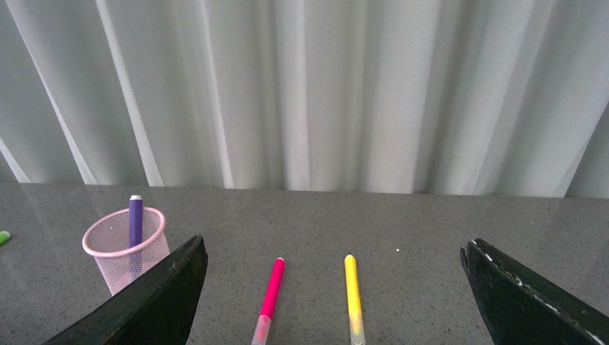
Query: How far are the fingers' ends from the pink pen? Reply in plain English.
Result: Something like 320 mm.
